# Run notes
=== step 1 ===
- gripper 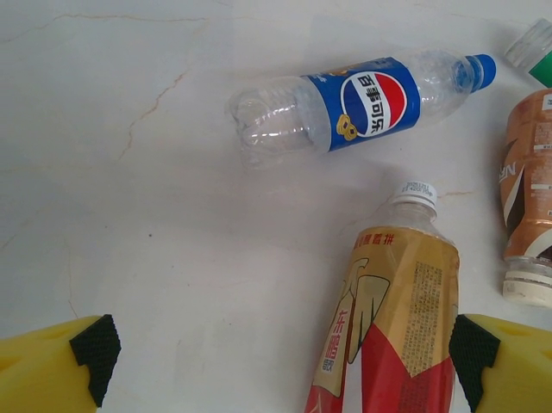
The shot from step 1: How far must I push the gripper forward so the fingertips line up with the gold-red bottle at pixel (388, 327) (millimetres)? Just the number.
64

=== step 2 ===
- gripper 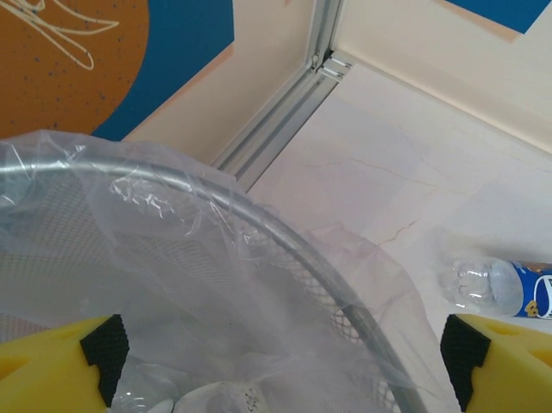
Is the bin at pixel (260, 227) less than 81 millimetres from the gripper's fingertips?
yes

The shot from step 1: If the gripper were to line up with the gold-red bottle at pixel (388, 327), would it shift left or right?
right

